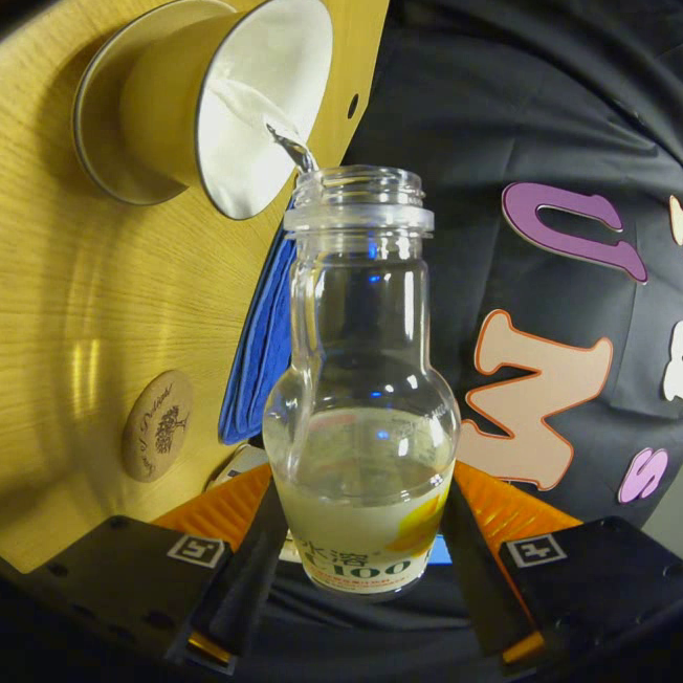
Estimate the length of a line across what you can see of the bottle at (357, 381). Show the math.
True size ≈ 4.7 cm
Edges: (284, 374), (450, 391)
Apparent size = √((450 - 284)² + (391 - 374)²) = 167 px
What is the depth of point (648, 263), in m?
0.566
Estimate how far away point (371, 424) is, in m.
0.079
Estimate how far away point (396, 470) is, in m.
0.077
